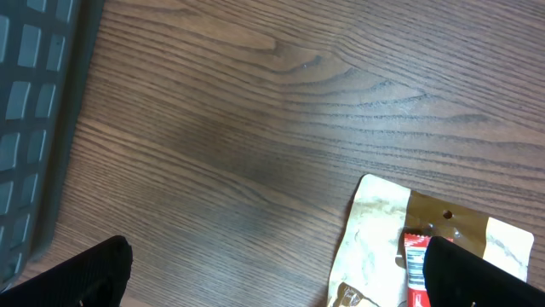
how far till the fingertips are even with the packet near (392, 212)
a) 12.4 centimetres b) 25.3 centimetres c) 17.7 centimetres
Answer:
a)
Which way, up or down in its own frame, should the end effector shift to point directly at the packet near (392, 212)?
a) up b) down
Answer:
b)
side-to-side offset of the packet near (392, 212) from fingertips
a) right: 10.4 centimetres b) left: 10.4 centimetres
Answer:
a)
